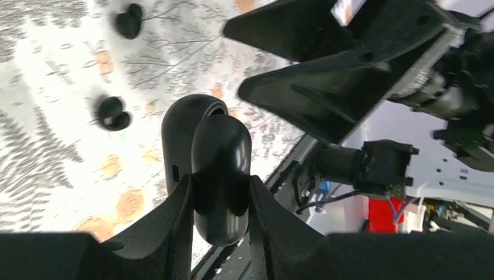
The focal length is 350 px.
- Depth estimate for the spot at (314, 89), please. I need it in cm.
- The camera is 22 cm from the spot at (314, 89).
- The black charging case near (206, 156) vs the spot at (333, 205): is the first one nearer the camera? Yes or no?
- Yes
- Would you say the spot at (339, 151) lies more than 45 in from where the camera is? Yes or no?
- No
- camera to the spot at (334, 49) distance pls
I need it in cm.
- Roughly 27 cm from the viewpoint.
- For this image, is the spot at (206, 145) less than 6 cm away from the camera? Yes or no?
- No
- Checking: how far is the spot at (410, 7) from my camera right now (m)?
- The depth is 0.21 m.
